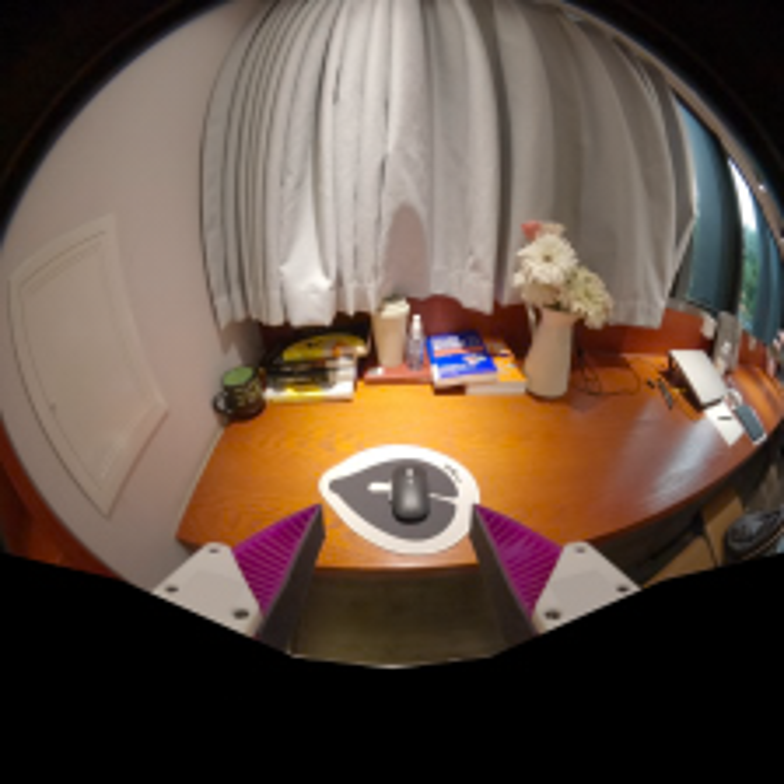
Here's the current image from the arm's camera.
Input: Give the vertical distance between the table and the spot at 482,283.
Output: 0.247 m
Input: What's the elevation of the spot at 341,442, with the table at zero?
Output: 0.000 m
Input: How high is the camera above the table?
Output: 0.422 m
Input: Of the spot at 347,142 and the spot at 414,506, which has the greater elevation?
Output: the spot at 347,142
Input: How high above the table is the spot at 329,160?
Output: 0.511 m
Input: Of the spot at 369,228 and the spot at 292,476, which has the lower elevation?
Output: the spot at 292,476
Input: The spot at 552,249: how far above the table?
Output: 0.346 m
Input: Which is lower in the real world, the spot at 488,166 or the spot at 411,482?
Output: the spot at 411,482
